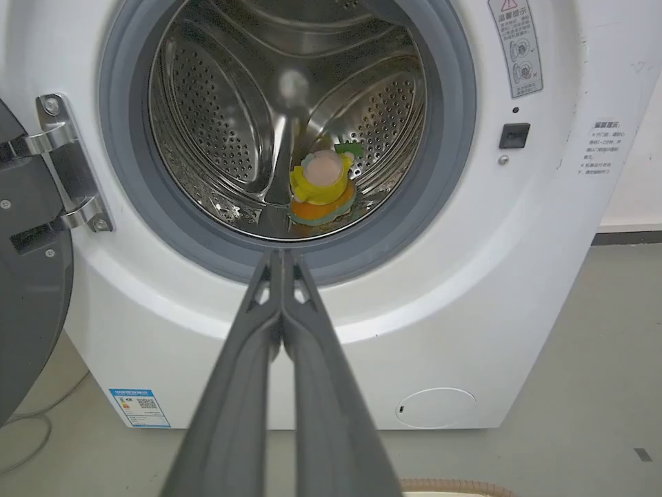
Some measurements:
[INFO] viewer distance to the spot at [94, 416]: 58.4cm
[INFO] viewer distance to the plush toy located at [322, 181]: 62.8cm
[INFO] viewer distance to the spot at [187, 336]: 41.6cm
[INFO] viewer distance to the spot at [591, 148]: 31.0cm
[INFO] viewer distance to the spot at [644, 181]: 92.8cm
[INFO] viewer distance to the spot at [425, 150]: 34.8cm
